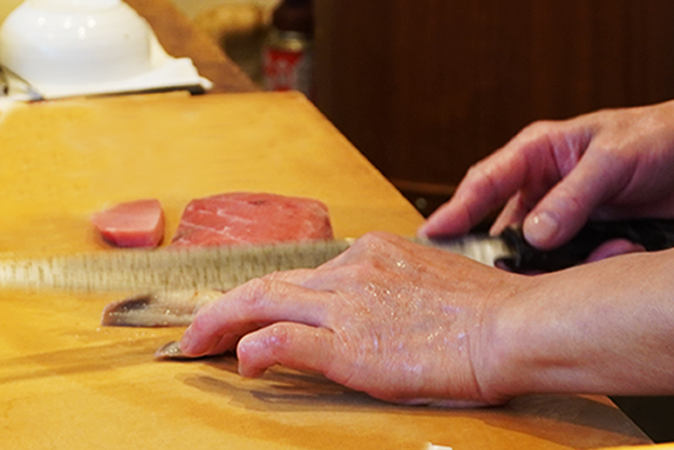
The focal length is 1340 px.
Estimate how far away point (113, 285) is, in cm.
69.0
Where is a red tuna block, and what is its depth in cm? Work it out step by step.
Pixel: (252, 220)
Edge pixels: (178, 225), (329, 216)
Size in pixels = √((329 − 178)² + (225 − 216)²) = 151 px
Physical size ≈ 8.5 cm
Depth = focal length × physical size / size in pixels = 1340 × 8.5 / 151 = 75.4 cm
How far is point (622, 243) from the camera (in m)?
0.730
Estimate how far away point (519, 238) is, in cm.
72.5
